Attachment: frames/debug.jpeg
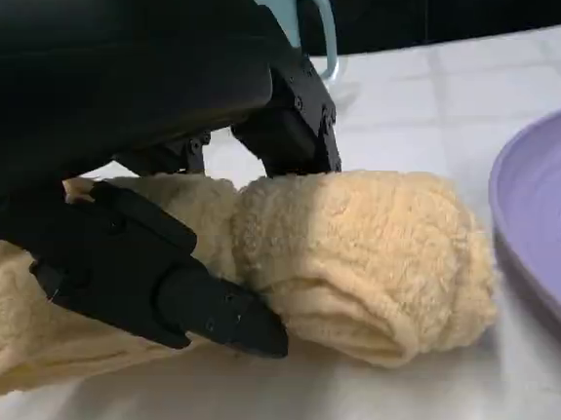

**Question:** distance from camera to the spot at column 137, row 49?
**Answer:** Around 6.3 centimeters.

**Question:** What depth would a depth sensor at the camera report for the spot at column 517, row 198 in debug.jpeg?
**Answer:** It's about 16.8 centimeters away.

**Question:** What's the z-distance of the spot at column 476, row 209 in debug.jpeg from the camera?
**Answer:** The depth is 18.5 centimeters.

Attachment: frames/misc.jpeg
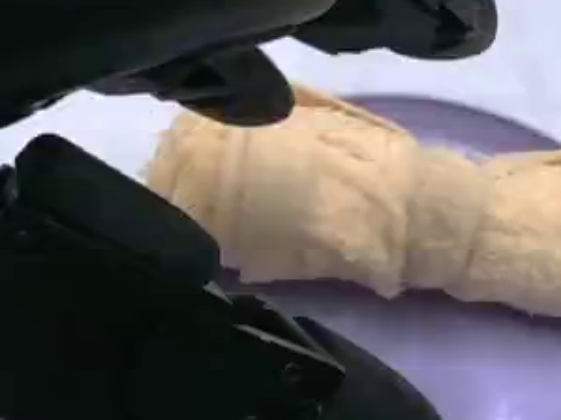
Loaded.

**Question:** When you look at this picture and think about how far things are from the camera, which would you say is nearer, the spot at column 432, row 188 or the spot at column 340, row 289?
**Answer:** Pretty sure it's the spot at column 432, row 188.

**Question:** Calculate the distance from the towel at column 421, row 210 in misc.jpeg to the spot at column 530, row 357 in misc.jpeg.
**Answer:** My estimate is 6.9 centimeters.

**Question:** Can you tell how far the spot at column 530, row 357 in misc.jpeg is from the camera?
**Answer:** 25.8 centimeters from the camera.

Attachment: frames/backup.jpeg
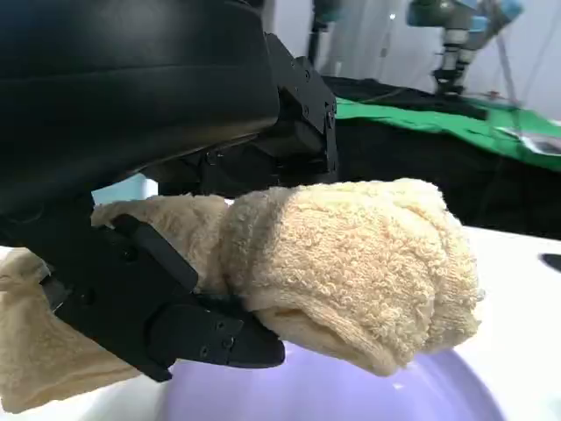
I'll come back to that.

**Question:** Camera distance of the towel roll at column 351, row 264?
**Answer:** That's 9.9 centimeters.

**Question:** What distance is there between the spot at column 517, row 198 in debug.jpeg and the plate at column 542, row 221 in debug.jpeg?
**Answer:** Just about 1.4 centimeters.

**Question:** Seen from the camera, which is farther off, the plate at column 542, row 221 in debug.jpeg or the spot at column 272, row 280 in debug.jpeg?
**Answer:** My answer is the plate at column 542, row 221 in debug.jpeg.

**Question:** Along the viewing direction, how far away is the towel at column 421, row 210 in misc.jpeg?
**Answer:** Around 24.3 centimeters.

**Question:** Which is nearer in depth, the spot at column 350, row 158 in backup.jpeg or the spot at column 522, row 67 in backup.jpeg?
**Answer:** Closer: the spot at column 350, row 158 in backup.jpeg

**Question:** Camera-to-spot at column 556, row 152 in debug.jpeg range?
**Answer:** The camera is 18.3 centimeters from the spot at column 556, row 152 in debug.jpeg.

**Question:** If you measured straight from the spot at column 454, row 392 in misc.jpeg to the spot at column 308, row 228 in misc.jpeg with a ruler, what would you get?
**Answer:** That's roughly 7.7 centimeters.

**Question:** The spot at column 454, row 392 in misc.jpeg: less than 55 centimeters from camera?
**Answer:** Yes

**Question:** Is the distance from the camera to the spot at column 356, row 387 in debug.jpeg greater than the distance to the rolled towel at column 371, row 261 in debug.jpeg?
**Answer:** Yes

